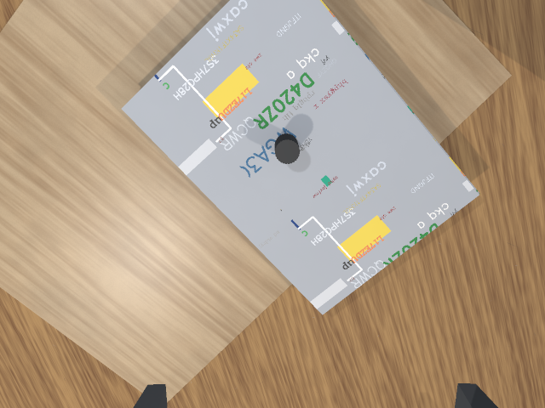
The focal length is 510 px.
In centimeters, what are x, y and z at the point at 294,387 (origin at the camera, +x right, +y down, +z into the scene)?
(2.0, 17.0, 47.4)

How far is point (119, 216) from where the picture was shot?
422 millimetres

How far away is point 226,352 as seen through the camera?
0.463m

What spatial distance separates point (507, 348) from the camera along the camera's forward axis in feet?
1.512

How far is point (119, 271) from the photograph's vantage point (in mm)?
437

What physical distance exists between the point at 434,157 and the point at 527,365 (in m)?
0.227

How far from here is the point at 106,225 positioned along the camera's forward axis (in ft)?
1.391

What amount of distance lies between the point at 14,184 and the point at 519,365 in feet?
1.528

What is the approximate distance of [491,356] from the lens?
1.521ft

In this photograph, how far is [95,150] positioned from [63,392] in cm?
23.8

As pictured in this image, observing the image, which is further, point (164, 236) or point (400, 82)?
point (164, 236)

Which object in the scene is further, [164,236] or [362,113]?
[164,236]

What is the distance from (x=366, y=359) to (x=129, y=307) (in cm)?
21.7

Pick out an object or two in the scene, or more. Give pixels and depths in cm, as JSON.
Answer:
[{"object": "cap", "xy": [287, 149], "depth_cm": 35.2}, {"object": "book", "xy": [338, 125], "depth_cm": 37.2}]

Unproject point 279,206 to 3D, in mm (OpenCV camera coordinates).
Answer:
(5, 2, 391)

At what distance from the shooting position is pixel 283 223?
1.297ft

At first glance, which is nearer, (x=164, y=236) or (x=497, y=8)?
(x=497, y=8)

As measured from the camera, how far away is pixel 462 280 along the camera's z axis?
17.35 inches
